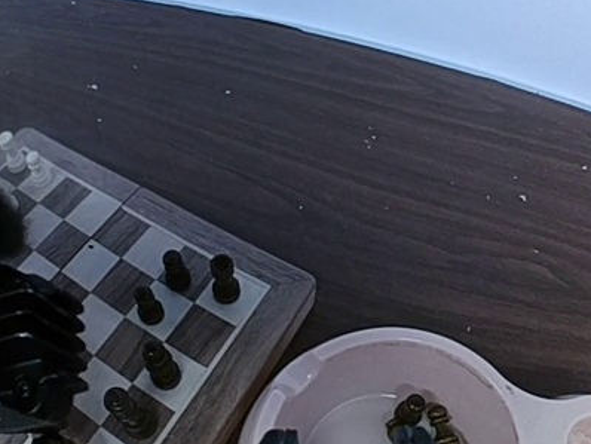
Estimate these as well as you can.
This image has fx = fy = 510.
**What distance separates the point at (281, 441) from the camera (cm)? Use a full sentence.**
The point at (281, 441) has a depth from the camera of 8.8 cm.

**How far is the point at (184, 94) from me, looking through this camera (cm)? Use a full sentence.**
The camera is separated from the point at (184, 94) by 45.8 cm.

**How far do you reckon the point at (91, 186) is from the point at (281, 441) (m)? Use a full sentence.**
A straight line from the point at (91, 186) to the point at (281, 441) would be 0.306 m long.

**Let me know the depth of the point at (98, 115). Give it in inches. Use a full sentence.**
Seen from the camera, the point at (98, 115) lies at a depth of 17.2 in.

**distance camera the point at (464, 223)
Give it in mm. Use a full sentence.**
From the viewpoint of this photo, the point at (464, 223) is 368 mm away.

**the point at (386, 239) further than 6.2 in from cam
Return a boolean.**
true

